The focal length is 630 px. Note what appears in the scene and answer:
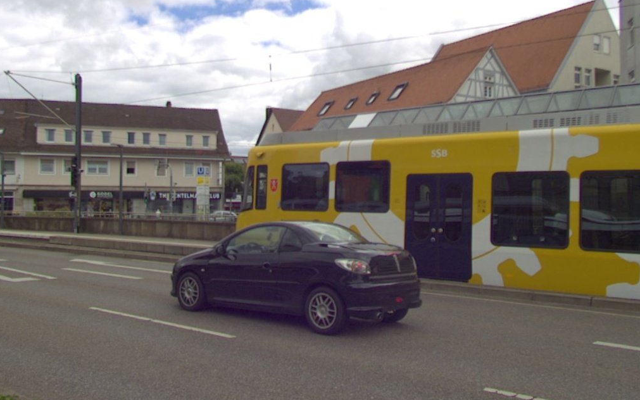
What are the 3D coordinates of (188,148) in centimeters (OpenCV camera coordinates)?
(-1373, -528, 6506)

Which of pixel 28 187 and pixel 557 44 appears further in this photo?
pixel 28 187

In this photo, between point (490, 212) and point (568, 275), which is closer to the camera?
point (568, 275)

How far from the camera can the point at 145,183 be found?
6274 centimetres

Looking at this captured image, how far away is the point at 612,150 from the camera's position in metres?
11.9

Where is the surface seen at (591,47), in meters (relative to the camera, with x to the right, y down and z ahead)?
(20.43, -11.21, 48.83)

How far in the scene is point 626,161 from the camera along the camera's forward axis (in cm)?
1176

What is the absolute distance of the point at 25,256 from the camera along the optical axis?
19.1 m

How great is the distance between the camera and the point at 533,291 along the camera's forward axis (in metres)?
12.0

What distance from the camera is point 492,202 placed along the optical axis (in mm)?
13186

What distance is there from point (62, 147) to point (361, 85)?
98.8 ft

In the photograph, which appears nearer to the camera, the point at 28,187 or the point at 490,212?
the point at 490,212

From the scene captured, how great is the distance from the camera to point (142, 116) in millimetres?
66941

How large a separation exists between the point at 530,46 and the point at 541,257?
43.1m

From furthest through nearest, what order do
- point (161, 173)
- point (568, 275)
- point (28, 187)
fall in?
point (161, 173) → point (28, 187) → point (568, 275)

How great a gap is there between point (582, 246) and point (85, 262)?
41.7 feet

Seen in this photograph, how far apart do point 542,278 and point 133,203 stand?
54.7 meters

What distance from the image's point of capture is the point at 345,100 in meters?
50.3

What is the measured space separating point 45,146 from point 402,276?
59315 mm

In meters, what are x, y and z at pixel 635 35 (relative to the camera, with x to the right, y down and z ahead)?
(17.03, -8.68, 35.09)

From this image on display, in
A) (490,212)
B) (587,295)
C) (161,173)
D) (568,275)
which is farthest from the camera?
(161,173)

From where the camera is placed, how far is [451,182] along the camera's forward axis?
13.7m

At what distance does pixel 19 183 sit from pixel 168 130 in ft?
49.9
